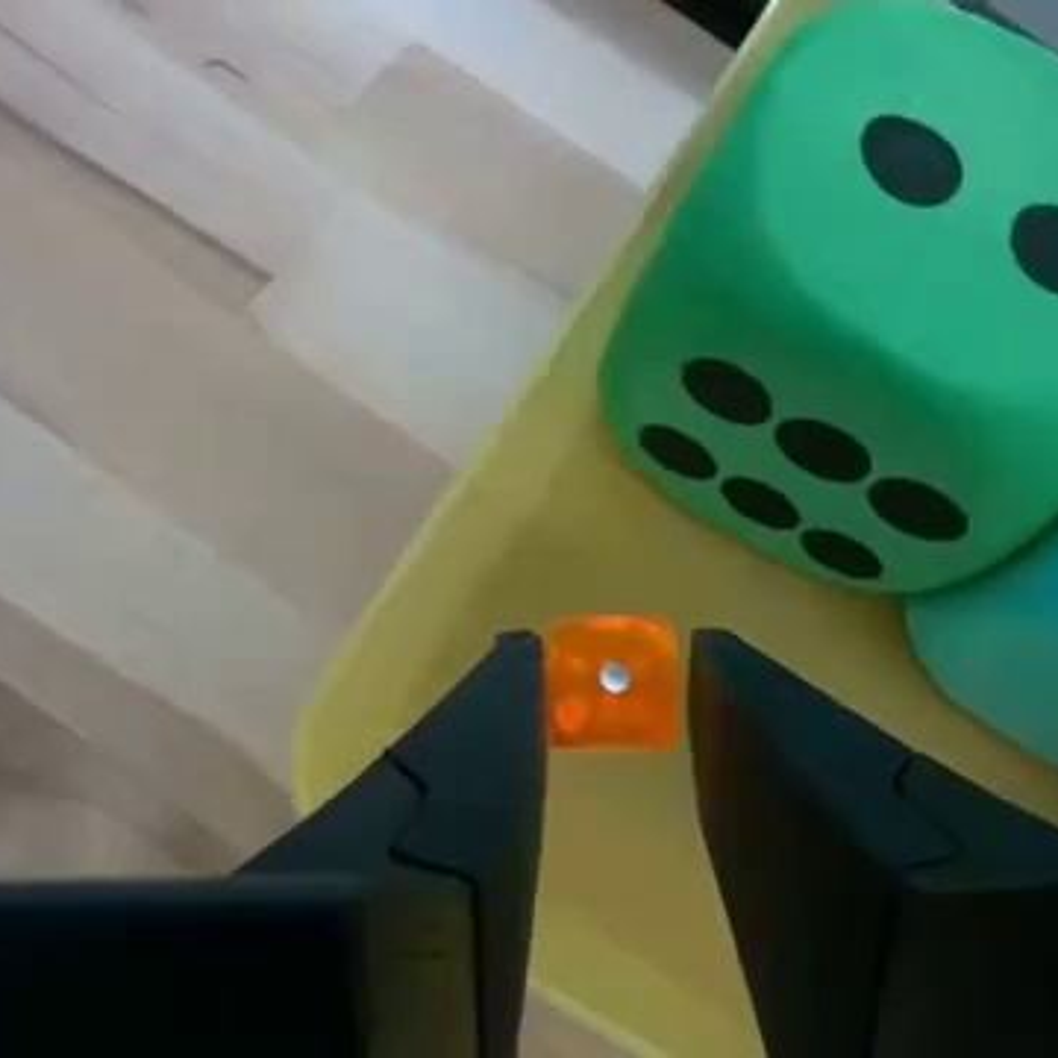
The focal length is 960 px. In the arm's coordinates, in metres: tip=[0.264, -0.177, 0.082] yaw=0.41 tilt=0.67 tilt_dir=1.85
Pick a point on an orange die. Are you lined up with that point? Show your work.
Orange die: pixel (612, 656)
Where the gripper would land if lowered straight down: (637, 688)
Error right in the image: about -0.003 m
Error up in the image: about 0.003 m
Image right, in the arm's axes = (cos(yaw), sin(yaw)) = (cos(0.41), sin(0.41)) = (0.917, 0.399)
Image up, in the arm's axes = (-sin(yaw), cos(yaw)) = (-0.399, 0.917)
Move = error right * image right + error up * image up = -0.003 * (0.917, 0.399) + 0.003 * (-0.399, 0.917) = (-0.004, 0.002) m
Goal = tip + move = (0.264, -0.177) + (-0.004, 0.002) = (0.260, -0.175) m
Length of the move = sqrt((-0.004)^2 + 0.002^2) = 0.004 m
Lined up (within 0.02 m)? 0.004 < 0.02, so yes
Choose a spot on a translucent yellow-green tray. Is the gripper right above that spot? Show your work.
Translucent yellow-green tray: pixel (553, 539)
Where the gripper would land if lowered straight down: (637, 688)
Error right in the image: about 0.001 m
Error up in the image: about 0.044 m
Image right, in the arm's axes = (cos(yaw), sin(yaw)) = (cos(0.41), sin(0.41)) = (0.917, 0.399)
Image up, in the arm's axes = (-sin(yaw), cos(yaw)) = (-0.399, 0.917)
Move = error right * image right + error up * image up = 0.001 * (0.917, 0.399) + 0.044 * (-0.399, 0.917) = (-0.017, 0.041) m
Goal = tip + move = (0.264, -0.177) + (-0.017, 0.041) = (0.247, -0.136) m
Length of the move = sqrt((-0.017)^2 + 0.041^2) = 0.044 m
Lined up (within 0.02 m)? 0.044 >= 0.02, so no
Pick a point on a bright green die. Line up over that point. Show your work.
Bright green die: pixel (891, 342)
Where the gripper would land if lowered straight down: (637, 688)
Error right in the image: about 0.042 m
Error up in the image: about 0.053 m
Image right, in the arm's axes = (cos(yaw), sin(yaw)) = (cos(0.41), sin(0.41)) = (0.917, 0.399)
Image up, in the arm's axes = (-sin(yaw), cos(yaw)) = (-0.399, 0.917)
Move = error right * image right + error up * image up = 0.042 * (0.917, 0.399) + 0.053 * (-0.399, 0.917) = (0.017, 0.065) m
Goal = tip + move = (0.264, -0.177) + (0.017, 0.065) = (0.281, -0.112) m
Length of the move = sqrt(0.017^2 + 0.065^2) = 0.067 m
Lined up before moving (within 0.02 m)? 0.067 >= 0.02, so no
